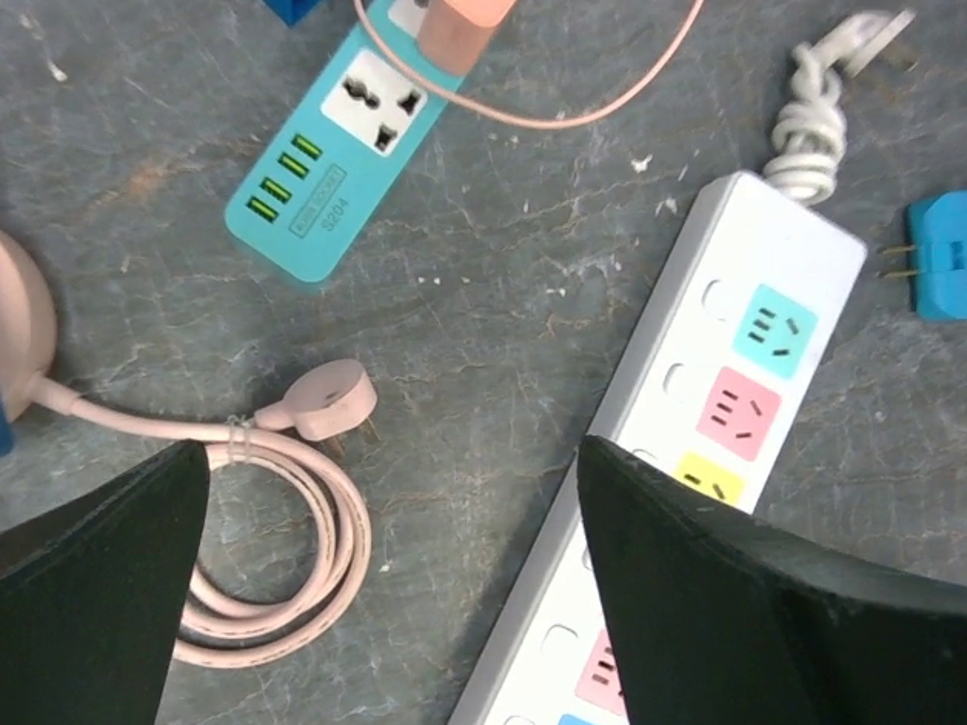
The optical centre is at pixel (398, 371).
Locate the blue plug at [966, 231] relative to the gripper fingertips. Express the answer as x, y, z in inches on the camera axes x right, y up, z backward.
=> (11.4, 3.5, -7.3)
